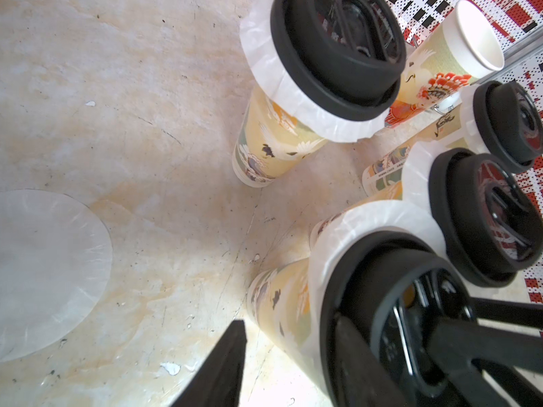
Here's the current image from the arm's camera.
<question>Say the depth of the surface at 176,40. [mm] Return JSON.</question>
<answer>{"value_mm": 289}</answer>
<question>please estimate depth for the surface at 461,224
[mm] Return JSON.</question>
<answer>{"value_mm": 122}</answer>
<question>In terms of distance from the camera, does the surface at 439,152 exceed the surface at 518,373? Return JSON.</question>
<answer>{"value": true}</answer>
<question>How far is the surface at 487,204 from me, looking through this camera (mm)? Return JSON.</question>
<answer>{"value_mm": 125}</answer>
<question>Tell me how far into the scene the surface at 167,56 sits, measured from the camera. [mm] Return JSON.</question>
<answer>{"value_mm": 280}</answer>
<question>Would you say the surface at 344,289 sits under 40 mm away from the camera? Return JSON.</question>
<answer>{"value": false}</answer>
